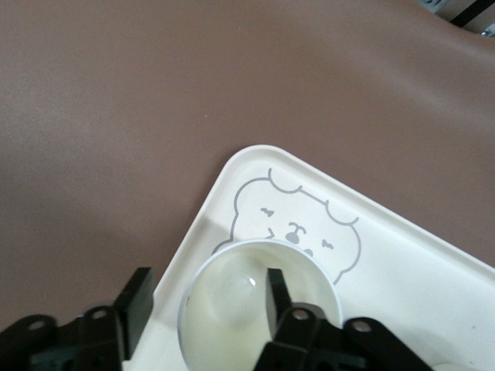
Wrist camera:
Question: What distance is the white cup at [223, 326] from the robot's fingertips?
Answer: 6.7 cm.

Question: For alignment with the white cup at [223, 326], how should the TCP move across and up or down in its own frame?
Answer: 0.6 cm to the right; 4.5 cm down.

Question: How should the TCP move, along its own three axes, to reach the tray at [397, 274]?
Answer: 13.6 cm to the right; 2.1 cm down; 7.6 cm forward.

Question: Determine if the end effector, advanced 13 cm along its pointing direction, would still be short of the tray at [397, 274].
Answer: No.

